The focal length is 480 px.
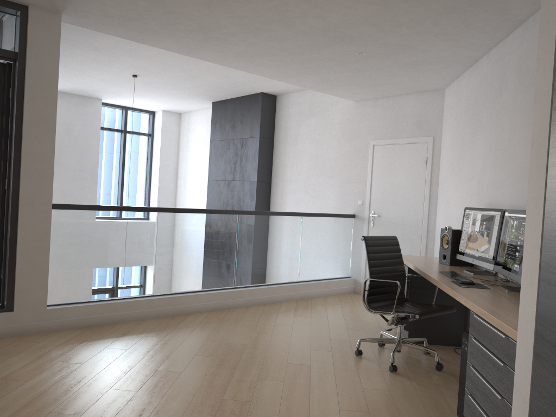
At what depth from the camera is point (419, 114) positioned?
606 cm

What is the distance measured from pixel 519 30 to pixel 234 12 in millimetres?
2215

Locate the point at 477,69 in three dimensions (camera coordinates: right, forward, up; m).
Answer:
(1.93, 4.66, 1.34)

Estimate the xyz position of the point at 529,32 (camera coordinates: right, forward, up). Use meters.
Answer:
(1.85, 3.54, 1.29)

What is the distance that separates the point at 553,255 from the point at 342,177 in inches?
206

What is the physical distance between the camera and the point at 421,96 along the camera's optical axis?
605 cm

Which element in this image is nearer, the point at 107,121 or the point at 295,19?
the point at 295,19

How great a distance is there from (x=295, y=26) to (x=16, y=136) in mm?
2456

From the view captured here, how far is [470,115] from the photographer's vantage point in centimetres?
478

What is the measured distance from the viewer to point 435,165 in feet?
19.3

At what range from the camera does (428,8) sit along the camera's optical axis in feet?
11.4

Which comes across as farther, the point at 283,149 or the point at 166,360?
the point at 283,149

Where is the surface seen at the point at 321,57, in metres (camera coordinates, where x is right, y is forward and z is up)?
(0.43, 4.83, 1.52)

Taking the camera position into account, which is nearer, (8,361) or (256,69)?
(8,361)

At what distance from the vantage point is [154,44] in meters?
4.75

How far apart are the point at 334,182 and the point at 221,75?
228 centimetres

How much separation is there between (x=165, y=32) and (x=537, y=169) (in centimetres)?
347

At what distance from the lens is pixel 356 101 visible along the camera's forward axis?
22.5 ft

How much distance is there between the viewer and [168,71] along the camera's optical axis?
7003 millimetres

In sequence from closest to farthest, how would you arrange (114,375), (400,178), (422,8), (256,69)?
(114,375)
(422,8)
(256,69)
(400,178)

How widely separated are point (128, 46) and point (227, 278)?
3.07 meters

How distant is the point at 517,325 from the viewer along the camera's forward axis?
7.21 ft

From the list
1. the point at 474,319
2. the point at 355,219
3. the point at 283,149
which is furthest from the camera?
the point at 283,149
